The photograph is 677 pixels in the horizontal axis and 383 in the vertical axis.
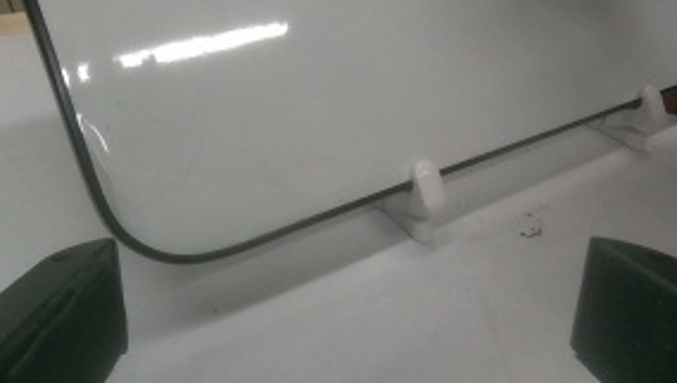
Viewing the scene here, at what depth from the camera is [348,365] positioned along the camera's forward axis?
176 mm

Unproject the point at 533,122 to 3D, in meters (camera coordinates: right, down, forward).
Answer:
(0.092, -0.032, 0.257)

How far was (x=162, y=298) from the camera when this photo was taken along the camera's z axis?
18.7cm

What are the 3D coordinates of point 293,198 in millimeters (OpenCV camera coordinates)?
(-17, 3, 189)

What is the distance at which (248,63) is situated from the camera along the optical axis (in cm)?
18.3

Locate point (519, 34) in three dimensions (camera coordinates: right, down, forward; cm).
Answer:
(8.4, -7.3, 25.6)

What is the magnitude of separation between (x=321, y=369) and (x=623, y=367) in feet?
0.354

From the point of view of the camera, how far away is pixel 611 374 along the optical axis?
0.087m

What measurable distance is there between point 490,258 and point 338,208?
0.248 ft

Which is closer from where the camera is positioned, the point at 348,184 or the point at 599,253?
the point at 599,253

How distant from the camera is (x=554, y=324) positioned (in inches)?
8.02

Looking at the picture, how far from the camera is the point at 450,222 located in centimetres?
24.3

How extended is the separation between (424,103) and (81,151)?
13.6 centimetres

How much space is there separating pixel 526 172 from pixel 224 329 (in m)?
0.184

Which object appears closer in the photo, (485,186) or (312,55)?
(312,55)

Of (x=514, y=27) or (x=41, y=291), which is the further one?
(x=514, y=27)

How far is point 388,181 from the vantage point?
0.211m

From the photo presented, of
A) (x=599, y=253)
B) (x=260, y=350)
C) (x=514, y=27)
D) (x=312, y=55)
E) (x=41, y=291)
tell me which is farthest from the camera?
(x=514, y=27)

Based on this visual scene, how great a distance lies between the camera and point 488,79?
24.3 cm

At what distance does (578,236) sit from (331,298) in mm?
126

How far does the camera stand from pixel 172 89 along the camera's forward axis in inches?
6.65

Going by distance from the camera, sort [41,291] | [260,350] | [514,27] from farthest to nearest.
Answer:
1. [514,27]
2. [260,350]
3. [41,291]

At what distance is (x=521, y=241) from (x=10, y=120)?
26.1 centimetres
